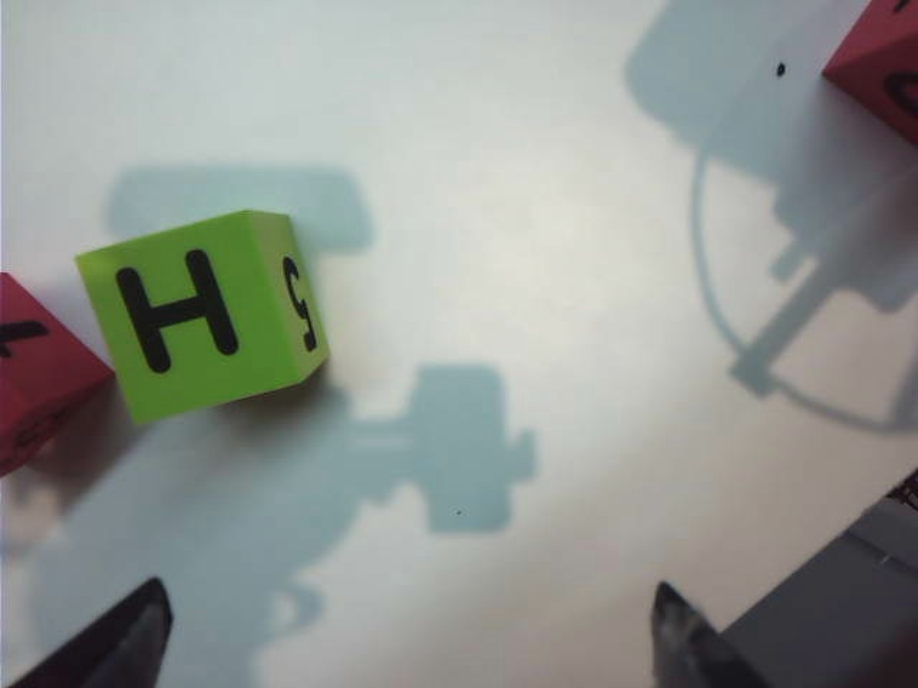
**Must the end effector translate rightward to align with the lime green block near <205, 304>?**
No.

**How far off are the gripper fingertips from the red block near <49, 373>?**
Approximately 16.8cm.

**From the camera, how far is the lime green block near <205, 304>?**
Approximately 18.5cm.

